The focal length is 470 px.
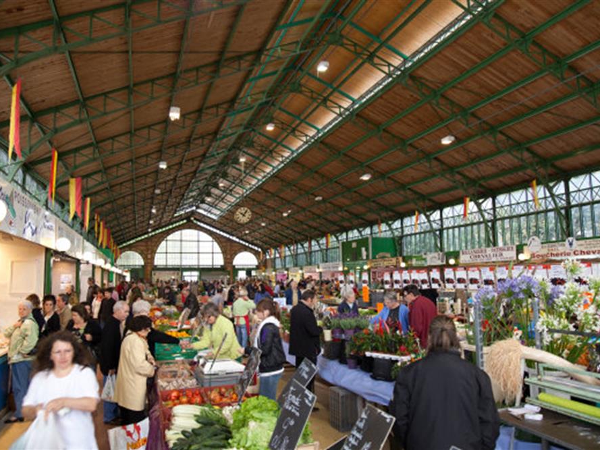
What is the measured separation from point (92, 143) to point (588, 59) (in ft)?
35.5

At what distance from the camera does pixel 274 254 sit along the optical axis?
4193 centimetres

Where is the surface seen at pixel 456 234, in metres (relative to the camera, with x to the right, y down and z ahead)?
(6.68, 0.40, 20.44)

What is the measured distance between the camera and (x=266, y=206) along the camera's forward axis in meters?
28.7

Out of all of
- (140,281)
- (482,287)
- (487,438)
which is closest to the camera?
(487,438)

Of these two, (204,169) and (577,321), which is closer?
(577,321)

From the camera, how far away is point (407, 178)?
18.6 metres

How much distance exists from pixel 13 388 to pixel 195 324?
8.80 ft

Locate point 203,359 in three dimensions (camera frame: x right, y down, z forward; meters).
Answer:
(-0.96, 1.34, 4.69)

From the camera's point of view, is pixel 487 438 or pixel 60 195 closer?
pixel 487 438

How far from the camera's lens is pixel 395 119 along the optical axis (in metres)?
13.8

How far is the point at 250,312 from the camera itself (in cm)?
909

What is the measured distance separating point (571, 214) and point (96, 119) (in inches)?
555

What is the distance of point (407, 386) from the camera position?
8.41ft

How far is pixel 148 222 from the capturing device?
3305cm

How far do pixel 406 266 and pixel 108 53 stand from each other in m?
12.6

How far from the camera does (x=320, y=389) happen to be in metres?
6.34

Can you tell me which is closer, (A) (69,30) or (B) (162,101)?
(A) (69,30)

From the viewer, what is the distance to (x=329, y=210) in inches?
1033

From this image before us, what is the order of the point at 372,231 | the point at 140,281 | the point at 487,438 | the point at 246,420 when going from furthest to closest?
the point at 372,231, the point at 140,281, the point at 246,420, the point at 487,438

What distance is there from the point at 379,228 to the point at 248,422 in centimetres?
2019

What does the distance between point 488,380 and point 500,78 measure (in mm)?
9824

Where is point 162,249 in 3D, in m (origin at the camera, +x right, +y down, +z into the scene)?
(-11.97, 2.18, 41.18)
